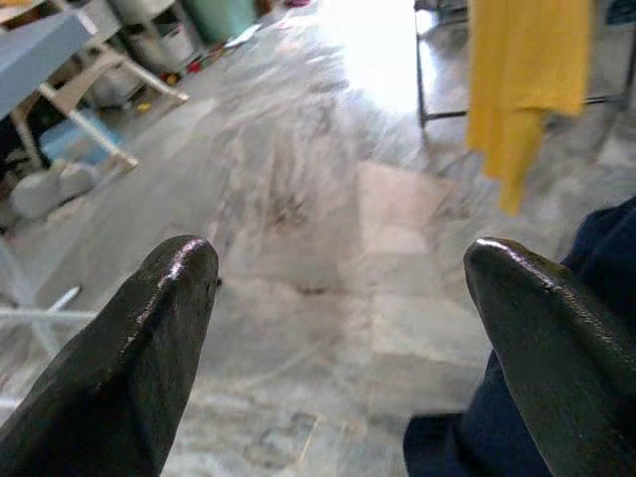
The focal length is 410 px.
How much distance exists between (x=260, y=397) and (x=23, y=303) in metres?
0.51

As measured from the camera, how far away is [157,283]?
73 mm

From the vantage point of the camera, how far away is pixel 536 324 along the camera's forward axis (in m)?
0.07

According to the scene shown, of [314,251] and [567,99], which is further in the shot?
[314,251]

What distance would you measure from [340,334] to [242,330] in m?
0.26

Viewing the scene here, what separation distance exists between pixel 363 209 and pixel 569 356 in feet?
3.66

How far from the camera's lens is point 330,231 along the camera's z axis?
3.786ft

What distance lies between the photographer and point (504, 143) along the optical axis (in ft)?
2.70

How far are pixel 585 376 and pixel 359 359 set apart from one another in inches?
33.95

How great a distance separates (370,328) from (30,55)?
0.80 metres

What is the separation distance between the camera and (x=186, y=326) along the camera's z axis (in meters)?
0.08

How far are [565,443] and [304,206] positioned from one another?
1.20 m

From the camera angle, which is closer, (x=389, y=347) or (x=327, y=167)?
(x=389, y=347)

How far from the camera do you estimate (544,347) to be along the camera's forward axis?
0.07 meters

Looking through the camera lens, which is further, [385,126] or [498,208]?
[385,126]

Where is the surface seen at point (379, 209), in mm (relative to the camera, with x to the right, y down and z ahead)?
(163, -81, 1156)

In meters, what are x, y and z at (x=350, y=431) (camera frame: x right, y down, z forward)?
(0.056, 0.389, 0.803)

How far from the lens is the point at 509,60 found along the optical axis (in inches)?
27.82

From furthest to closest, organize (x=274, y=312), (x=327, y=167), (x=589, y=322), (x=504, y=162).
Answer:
(x=327, y=167), (x=274, y=312), (x=504, y=162), (x=589, y=322)

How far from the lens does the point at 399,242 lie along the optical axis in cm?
105.7

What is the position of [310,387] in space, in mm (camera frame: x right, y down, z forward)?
(-25, 328, 879)

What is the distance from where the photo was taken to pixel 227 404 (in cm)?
90.5

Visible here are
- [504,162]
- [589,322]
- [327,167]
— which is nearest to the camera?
[589,322]
